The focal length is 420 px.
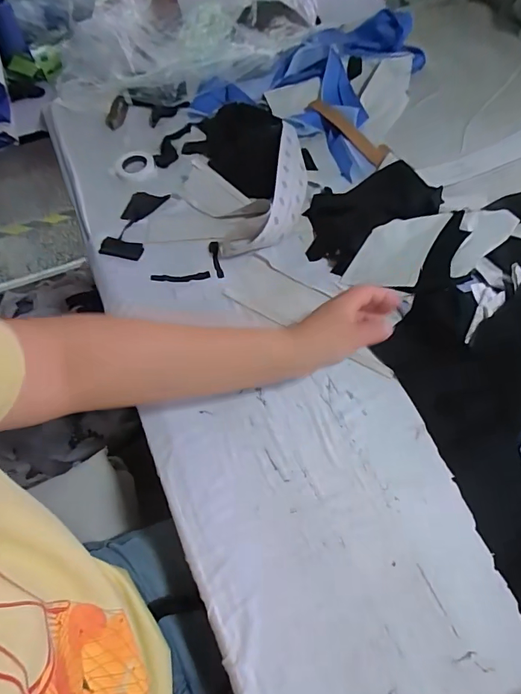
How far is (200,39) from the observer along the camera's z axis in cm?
94.0

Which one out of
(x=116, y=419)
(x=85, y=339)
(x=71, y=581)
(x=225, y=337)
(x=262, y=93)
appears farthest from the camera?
(x=116, y=419)

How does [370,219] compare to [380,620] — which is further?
[370,219]

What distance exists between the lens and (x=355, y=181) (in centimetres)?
66.2

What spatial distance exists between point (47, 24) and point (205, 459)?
1.138m

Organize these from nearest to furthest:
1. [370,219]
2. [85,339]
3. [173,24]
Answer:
[85,339]
[370,219]
[173,24]

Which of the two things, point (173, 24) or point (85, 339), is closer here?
point (85, 339)

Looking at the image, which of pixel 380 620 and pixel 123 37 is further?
pixel 123 37

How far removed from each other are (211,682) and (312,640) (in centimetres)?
16.9

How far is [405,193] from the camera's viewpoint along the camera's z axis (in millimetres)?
580

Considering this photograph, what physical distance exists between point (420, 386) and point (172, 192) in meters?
0.460

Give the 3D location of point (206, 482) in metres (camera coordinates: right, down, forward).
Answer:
(-0.057, 0.145, 0.427)

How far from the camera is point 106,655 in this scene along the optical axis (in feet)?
0.874

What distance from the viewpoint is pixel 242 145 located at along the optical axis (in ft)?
2.263

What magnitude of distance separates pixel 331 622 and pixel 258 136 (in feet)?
2.174

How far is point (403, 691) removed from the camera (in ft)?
1.062

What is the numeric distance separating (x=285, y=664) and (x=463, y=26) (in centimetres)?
116.4

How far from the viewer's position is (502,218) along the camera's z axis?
520mm

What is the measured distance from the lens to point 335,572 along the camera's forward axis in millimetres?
376

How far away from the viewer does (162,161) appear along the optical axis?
708 millimetres

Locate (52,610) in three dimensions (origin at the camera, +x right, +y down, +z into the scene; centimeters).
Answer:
(-12.8, 16.3, 24.1)

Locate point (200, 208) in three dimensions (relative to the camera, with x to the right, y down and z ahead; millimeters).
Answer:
(-88, -196, 638)

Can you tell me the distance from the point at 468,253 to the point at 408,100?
38.4cm
